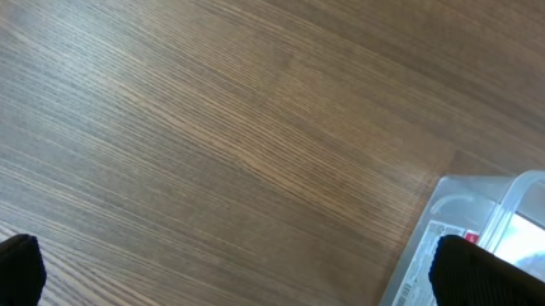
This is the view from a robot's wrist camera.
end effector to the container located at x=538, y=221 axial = 20.7 cm.
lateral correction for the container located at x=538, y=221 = Right.
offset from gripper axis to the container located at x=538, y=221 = 25.9 cm to the right; 17.2 cm down.
